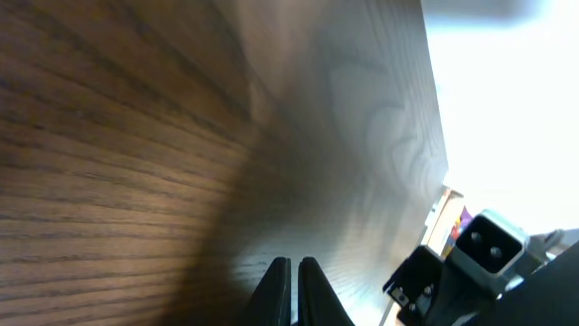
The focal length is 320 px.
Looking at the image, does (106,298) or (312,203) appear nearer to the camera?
(106,298)

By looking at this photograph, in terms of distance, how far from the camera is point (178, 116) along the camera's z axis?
0.111m

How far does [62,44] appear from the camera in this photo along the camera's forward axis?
7.6 cm

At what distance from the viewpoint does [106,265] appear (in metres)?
0.109

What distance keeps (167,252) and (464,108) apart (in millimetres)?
457

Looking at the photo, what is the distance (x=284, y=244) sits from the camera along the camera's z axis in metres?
0.219

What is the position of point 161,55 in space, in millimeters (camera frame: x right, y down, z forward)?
(-39, -33, 97)

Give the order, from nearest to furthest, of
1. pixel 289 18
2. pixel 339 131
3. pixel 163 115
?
1. pixel 163 115
2. pixel 289 18
3. pixel 339 131

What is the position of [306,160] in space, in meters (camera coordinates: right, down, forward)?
(0.010, -0.002, 0.200)

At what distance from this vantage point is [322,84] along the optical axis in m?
0.182

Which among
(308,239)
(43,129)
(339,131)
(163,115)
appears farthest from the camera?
(308,239)

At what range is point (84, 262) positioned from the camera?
102mm

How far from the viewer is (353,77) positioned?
0.210 meters

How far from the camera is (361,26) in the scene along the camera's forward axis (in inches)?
7.66

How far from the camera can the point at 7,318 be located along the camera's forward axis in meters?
0.089

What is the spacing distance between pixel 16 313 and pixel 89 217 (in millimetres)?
31

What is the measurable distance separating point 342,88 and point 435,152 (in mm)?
506

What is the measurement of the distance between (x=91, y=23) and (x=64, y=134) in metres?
0.029

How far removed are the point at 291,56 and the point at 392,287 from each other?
10.04 inches

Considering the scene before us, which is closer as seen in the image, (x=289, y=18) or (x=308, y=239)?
(x=289, y=18)

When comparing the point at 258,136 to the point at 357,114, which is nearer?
the point at 258,136

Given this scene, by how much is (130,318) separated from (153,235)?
0.037 meters

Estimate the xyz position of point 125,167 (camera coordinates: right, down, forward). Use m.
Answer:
(-0.052, 0.001, 0.102)
